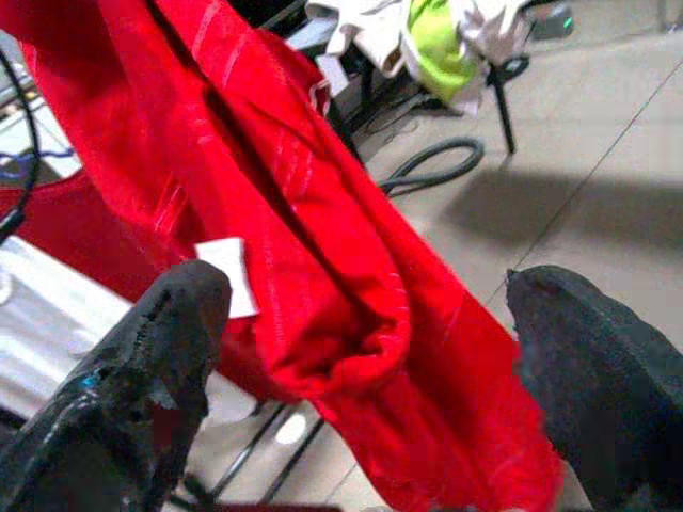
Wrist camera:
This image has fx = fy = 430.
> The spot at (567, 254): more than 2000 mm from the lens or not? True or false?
false
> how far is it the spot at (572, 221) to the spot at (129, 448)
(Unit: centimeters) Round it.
113 cm or so.
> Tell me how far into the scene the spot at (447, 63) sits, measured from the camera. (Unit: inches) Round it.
22 in from the camera.
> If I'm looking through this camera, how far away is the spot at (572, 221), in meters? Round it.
It's roughly 1.02 m from the lens.
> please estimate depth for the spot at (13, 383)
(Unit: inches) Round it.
Roughly 27 in from the viewpoint.
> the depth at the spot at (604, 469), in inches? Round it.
Depth: 3 in.
